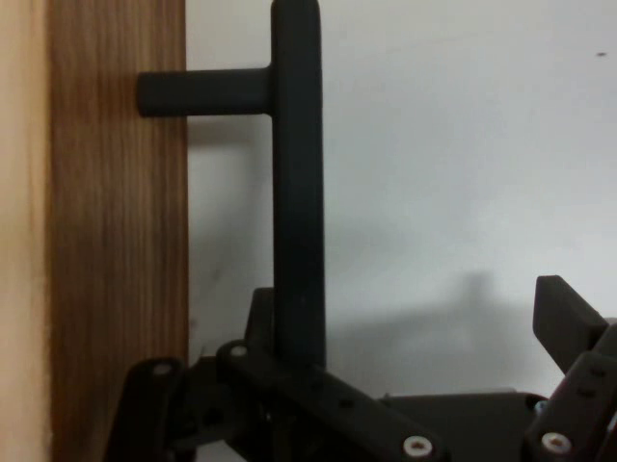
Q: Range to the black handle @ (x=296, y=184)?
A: About 14.0 cm
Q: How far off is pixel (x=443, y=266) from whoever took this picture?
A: About 22.8 cm
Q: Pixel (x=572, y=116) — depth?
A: About 22.7 cm
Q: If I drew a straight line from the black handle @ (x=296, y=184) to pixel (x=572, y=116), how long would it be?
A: About 14.0 cm
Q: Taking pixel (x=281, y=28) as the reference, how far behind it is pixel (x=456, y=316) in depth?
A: About 8.1 cm
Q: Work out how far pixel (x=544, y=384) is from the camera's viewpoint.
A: About 22.3 cm
